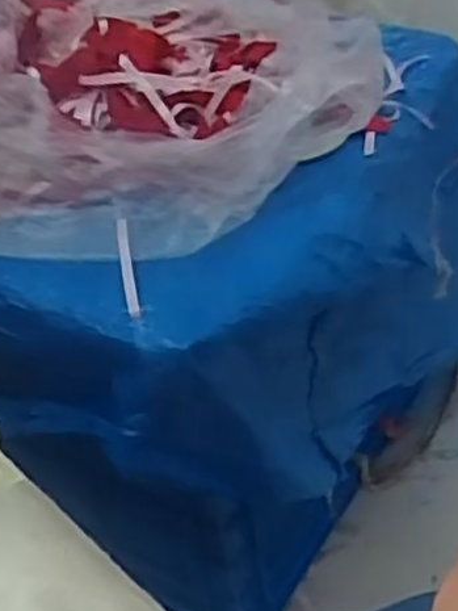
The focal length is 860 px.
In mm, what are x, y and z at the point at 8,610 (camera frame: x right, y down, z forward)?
(-95, 132, 372)

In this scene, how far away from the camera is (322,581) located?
1125 millimetres

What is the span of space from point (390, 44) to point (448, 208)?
0.216 metres

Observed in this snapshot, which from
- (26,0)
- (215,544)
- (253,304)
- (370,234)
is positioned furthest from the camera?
(26,0)

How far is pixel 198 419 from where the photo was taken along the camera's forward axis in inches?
32.04

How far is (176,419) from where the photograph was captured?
806 millimetres

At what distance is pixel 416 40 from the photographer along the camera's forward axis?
43.27 inches

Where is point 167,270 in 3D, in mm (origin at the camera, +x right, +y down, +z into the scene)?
(-57, -32, 805)

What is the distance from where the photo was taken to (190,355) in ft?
2.530

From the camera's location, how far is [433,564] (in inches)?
44.98

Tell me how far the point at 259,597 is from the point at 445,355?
1.378 feet

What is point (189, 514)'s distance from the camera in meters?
0.915

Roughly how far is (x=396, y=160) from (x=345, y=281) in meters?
0.192

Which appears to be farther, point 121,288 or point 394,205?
point 394,205

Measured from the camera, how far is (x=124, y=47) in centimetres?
91.7

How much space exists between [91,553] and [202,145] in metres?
0.544

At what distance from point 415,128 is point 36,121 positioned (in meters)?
0.416

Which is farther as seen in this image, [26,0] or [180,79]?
[26,0]

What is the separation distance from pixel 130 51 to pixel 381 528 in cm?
70.7

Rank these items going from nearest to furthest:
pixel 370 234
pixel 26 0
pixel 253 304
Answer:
pixel 253 304, pixel 370 234, pixel 26 0

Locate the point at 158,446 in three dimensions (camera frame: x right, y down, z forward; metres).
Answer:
(-0.066, 0.131, 0.802)

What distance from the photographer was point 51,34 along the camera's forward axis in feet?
3.483

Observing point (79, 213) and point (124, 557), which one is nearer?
point (79, 213)
